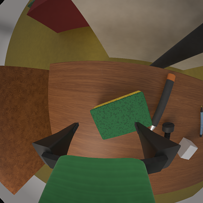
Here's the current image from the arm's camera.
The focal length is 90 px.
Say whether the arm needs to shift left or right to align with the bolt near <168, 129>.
From what I can see, right.
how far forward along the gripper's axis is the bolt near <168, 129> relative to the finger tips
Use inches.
Close to 1.2 in.
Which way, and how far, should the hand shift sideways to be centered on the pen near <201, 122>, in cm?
It comes to 26.7 cm right.
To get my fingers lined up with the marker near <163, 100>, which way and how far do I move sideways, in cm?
It's 11.5 cm right.
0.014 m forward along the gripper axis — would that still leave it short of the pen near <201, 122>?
yes
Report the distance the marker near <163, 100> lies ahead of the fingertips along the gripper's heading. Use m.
About 0.053 m, forward only.
